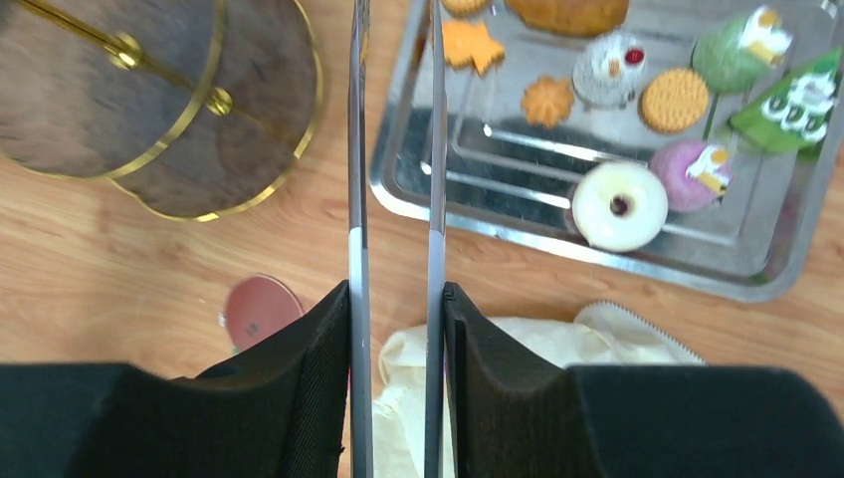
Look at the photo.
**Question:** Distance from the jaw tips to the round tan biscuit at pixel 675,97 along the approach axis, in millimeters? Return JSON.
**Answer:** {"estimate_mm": 218}

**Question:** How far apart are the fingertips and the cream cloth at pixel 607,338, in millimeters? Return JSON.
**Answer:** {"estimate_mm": 215}

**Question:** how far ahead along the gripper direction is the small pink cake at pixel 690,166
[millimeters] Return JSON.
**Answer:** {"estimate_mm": 163}

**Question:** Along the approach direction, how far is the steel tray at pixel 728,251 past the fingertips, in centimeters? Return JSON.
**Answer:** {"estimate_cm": 12.9}

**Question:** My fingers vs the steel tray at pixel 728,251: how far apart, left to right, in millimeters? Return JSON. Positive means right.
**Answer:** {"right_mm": 253}

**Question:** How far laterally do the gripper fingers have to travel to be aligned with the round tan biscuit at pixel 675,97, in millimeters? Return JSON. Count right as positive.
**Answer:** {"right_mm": 207}

